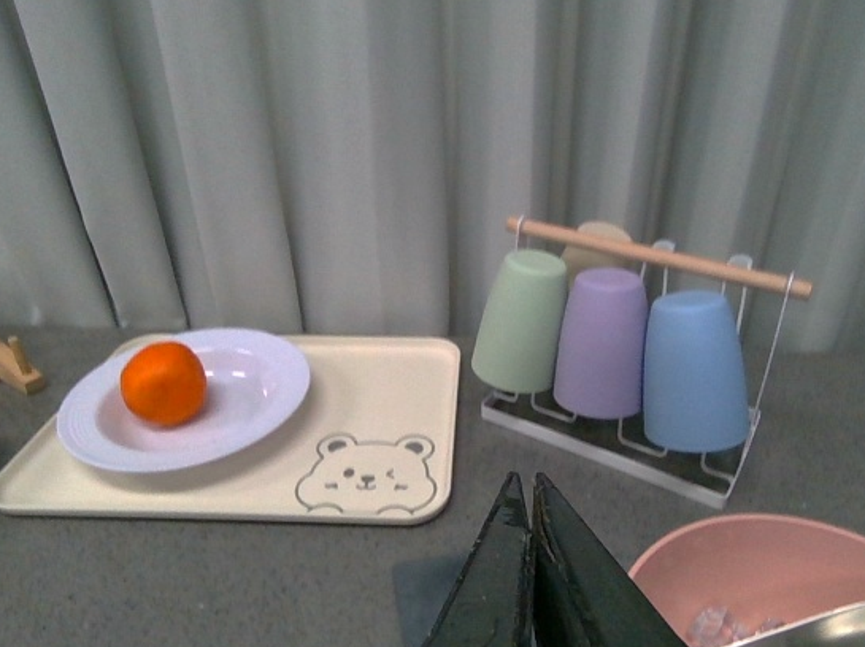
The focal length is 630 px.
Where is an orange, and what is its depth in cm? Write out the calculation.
Pixel: (162, 384)
Edge pixels: (162, 341), (162, 425)
Size in pixels = 425 - 341 = 84 px
Real size: about 7.8 cm
Distance = focal length * real size / size in pixels = 630 * 7.8 / 84 = 58.5 cm
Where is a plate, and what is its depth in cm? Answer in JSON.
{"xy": [257, 373], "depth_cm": 66.2}
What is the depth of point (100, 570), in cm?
45.8
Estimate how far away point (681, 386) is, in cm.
45.9
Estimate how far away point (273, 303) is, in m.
0.739
